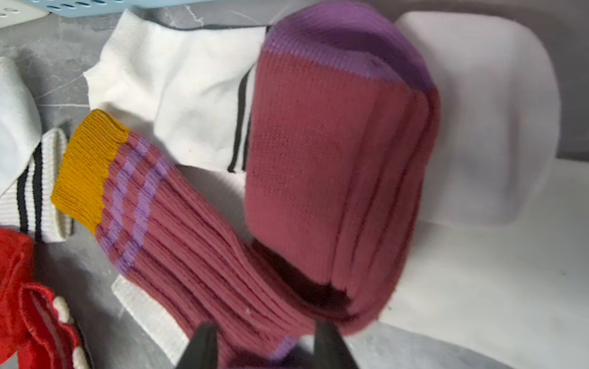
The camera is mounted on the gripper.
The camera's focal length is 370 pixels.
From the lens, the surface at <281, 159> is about 153 mm away.
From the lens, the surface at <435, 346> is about 171 mm away.
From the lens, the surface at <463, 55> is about 161 mm away.
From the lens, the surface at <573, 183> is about 152 mm away.
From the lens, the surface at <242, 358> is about 184 mm away.
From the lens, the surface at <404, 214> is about 146 mm away.
